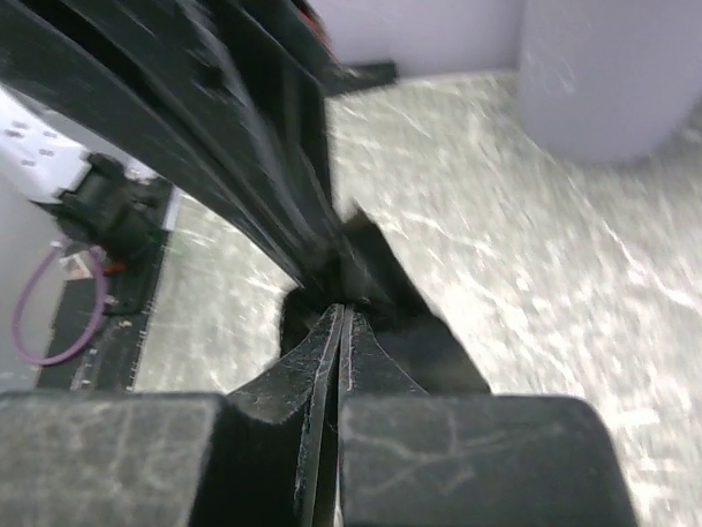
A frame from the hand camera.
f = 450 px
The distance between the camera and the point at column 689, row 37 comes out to 37.6 cm.
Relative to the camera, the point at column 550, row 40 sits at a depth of 44.1 cm.
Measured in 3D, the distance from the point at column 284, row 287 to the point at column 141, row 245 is 19.5 cm.
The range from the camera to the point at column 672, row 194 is 50.8 cm.
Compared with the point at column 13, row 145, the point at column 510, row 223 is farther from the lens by 11.7 cm.
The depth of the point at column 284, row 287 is 53.6 cm.
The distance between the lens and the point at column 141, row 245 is 57.2 cm.
